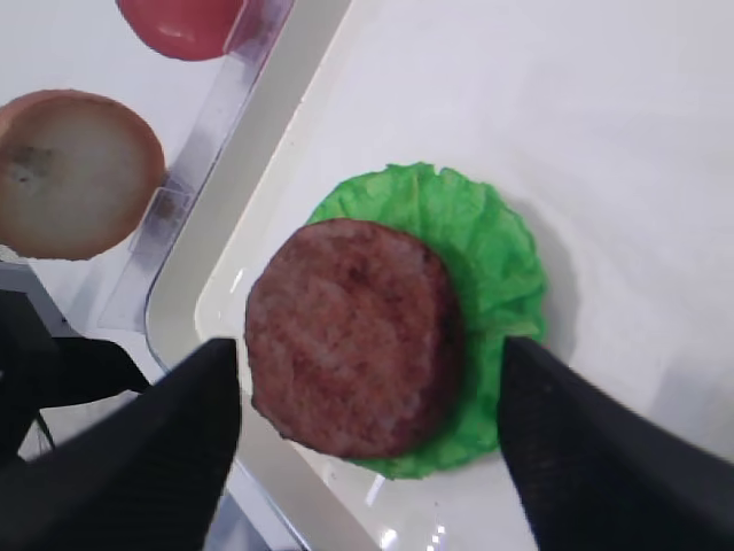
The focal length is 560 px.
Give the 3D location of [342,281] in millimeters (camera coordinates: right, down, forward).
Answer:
(-9, 8, 187)

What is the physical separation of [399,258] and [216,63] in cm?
21.2

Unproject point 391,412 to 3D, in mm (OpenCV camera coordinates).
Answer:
(7, 48, 175)

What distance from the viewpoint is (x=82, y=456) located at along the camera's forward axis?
0.074 meters

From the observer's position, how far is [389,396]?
17.6 centimetres

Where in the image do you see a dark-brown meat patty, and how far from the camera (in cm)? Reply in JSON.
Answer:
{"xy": [350, 334], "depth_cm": 18.2}

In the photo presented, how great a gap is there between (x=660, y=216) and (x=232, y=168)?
0.645ft

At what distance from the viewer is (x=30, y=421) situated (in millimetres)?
413

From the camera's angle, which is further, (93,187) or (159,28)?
(93,187)

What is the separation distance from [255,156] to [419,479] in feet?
0.573

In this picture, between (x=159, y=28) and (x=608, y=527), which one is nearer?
(x=608, y=527)

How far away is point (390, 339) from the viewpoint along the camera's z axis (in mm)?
179

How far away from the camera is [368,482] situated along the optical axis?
23.5cm

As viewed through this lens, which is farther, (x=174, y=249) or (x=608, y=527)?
(x=174, y=249)

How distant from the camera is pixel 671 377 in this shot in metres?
0.181

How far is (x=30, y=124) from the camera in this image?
0.265 m

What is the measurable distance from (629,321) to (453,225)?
6.7 cm

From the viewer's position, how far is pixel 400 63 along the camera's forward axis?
10.08 inches
